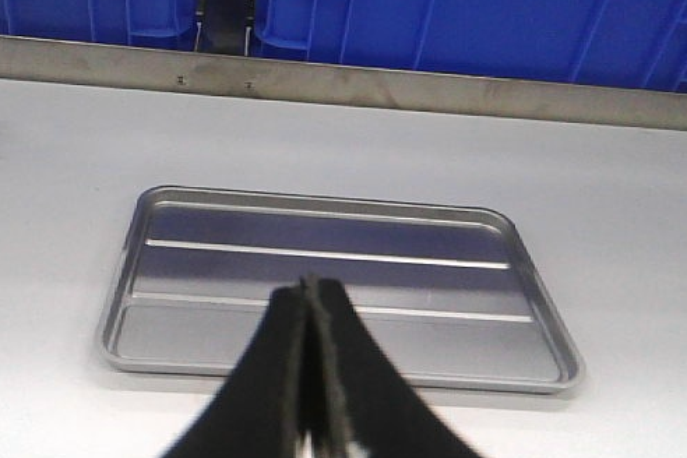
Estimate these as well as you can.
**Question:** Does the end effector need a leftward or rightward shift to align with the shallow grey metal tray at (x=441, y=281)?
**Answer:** right

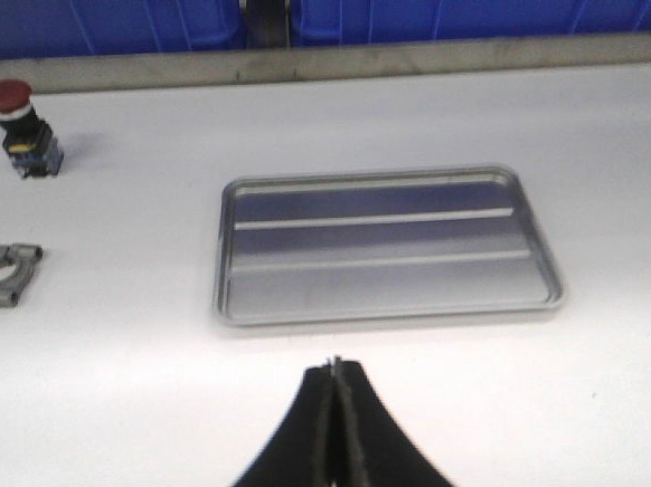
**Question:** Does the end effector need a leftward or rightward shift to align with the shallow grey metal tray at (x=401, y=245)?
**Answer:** right

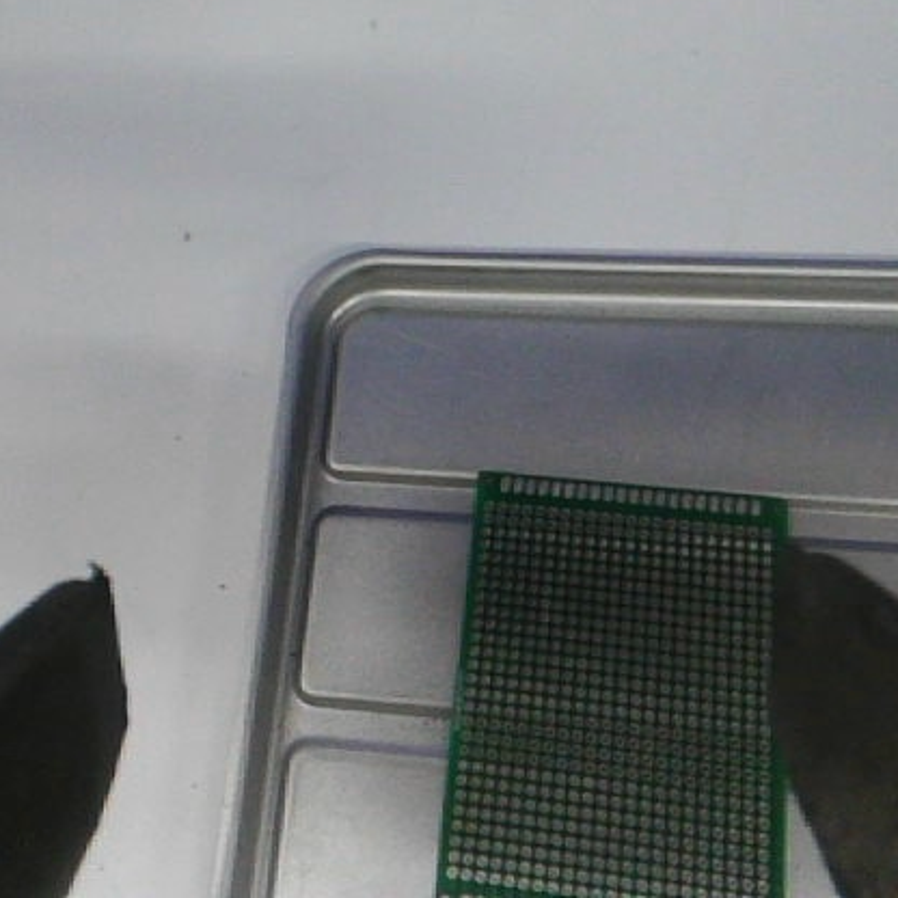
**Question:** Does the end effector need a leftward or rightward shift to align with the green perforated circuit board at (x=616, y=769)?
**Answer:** right

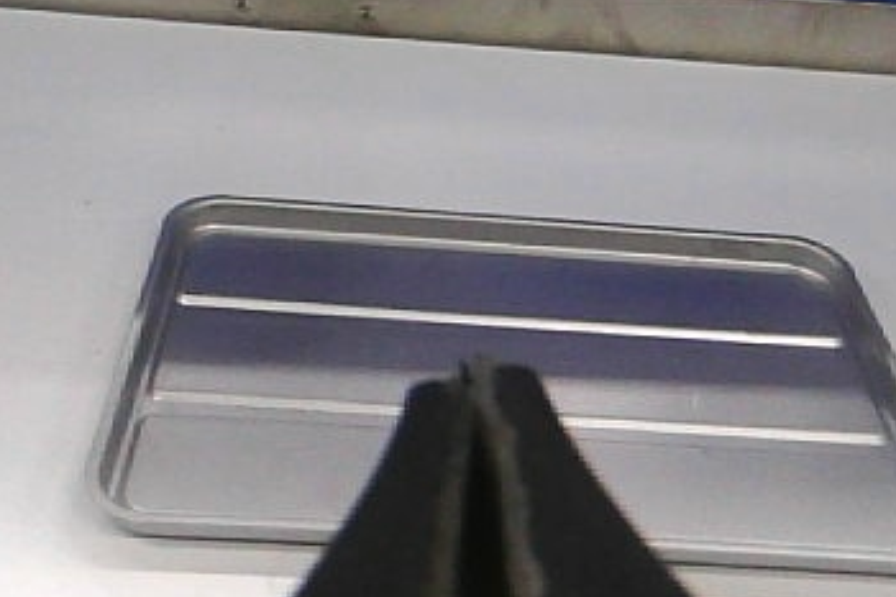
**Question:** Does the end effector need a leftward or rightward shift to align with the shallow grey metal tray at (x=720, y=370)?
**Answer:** right

